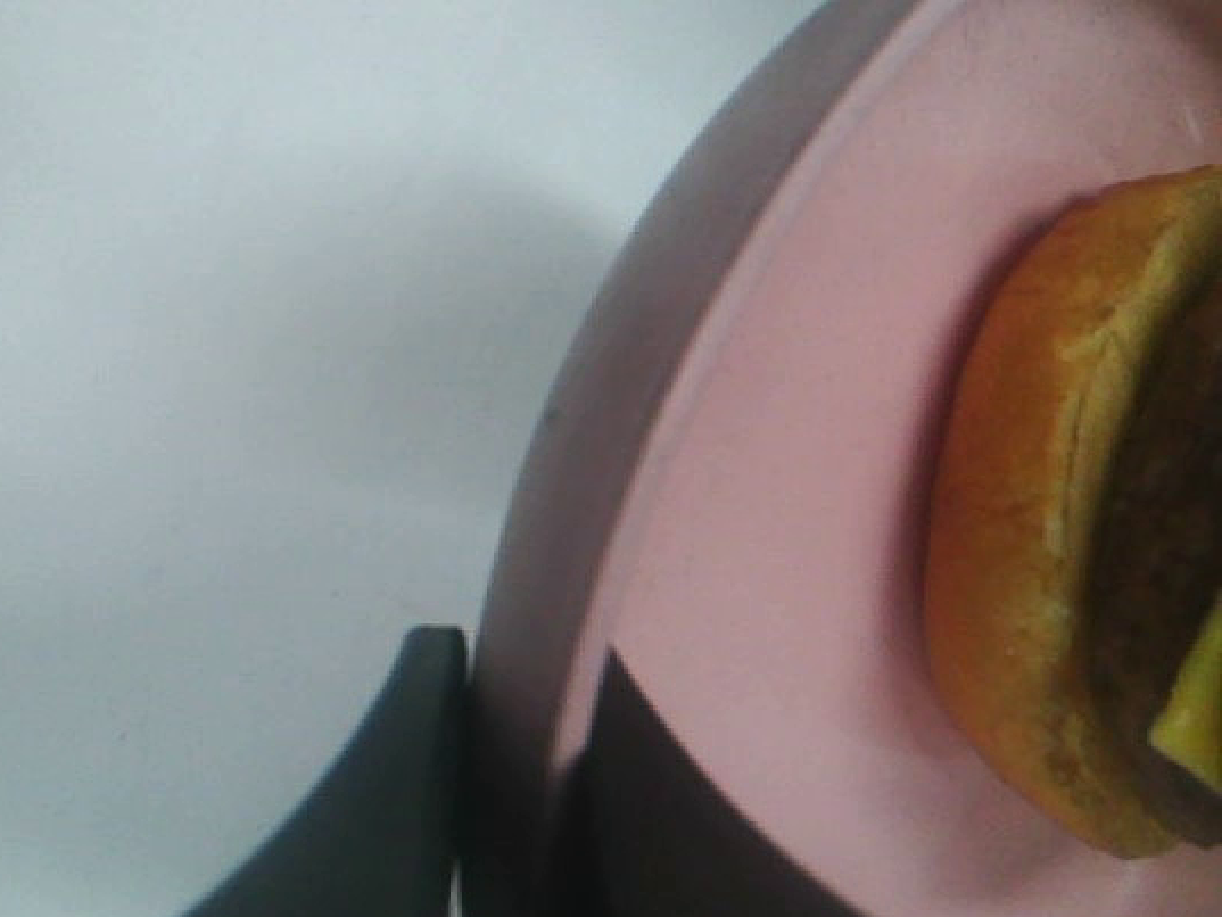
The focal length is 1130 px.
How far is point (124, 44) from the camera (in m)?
0.23
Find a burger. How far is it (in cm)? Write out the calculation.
Pixel: (1063, 572)
Opposite edges: (1072, 208), (1072, 831)
Span in the image = 831 − 208 = 623 px
True span ≈ 8.4 cm
Depth = focal length × true span ÷ span in the image = 1130 × 8.4 ÷ 623 = 15.2 cm
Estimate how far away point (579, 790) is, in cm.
8.8
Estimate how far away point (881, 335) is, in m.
0.15
